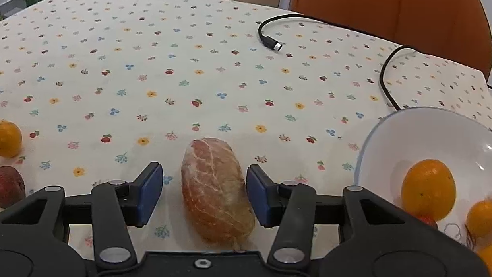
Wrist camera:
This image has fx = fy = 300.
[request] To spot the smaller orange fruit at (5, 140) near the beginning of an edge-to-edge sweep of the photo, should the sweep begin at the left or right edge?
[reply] left
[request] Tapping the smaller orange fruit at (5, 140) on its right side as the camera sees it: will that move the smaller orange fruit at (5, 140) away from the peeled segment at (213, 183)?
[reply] yes
